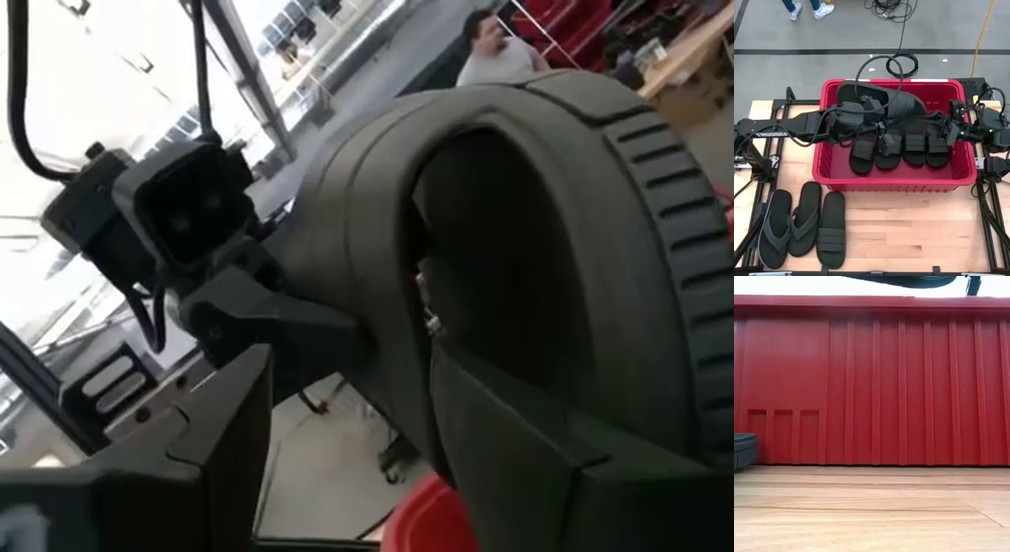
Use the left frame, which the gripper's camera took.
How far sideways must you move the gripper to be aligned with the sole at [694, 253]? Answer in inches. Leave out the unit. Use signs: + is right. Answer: 2.6
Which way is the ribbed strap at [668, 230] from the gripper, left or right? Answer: right
